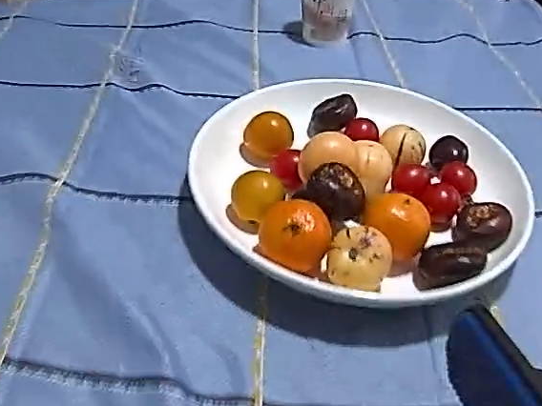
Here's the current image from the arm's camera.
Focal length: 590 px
Question: In the real world, how wide is the small yellow-brown round fruit at (361, 252)? Tell me briefly.
Answer: roughly 39 millimeters

Question: Compute the depth of the white plate in camera coordinates. Tell me briefly.
Answer: Roughly 445 millimeters.

Question: From the small yellow-brown round fruit at (361, 252), how far is the white plate at (218, 161)? Tell me briefly.
Answer: Just about 149 millimeters.

